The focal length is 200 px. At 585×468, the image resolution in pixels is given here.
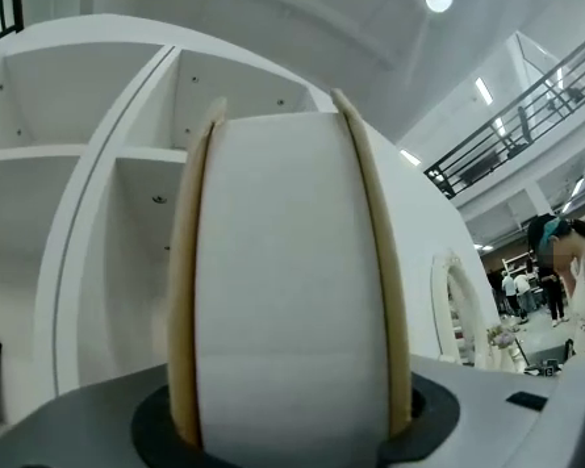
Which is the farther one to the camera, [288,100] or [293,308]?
[288,100]

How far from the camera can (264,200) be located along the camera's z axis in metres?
0.070

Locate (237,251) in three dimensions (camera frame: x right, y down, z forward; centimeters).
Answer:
(-1.8, 0.6, 6.3)

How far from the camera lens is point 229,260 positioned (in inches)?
2.46

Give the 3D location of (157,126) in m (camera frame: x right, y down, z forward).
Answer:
(-0.199, -0.163, 0.246)

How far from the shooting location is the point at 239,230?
0.066 m

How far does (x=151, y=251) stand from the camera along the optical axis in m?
0.274

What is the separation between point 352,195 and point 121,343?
22.3 cm

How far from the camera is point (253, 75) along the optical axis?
0.340 m

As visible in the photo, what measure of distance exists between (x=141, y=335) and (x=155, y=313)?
2.82 inches

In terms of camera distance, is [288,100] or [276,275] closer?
[276,275]

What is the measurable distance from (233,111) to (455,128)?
4.776 meters

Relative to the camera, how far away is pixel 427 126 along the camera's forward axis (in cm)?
330.4

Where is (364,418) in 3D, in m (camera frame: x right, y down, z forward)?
(0.023, 0.057, 0.045)

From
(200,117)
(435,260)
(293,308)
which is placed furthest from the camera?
(435,260)

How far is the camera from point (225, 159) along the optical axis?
7.7cm

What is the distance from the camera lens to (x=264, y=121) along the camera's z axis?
0.086m

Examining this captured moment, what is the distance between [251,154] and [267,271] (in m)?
0.048

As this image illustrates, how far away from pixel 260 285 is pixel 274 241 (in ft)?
0.050

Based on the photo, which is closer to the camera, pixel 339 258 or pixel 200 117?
pixel 339 258

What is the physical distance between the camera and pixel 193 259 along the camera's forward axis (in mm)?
64

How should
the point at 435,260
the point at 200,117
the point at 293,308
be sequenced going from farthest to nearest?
the point at 435,260, the point at 200,117, the point at 293,308

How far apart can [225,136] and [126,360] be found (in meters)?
0.219
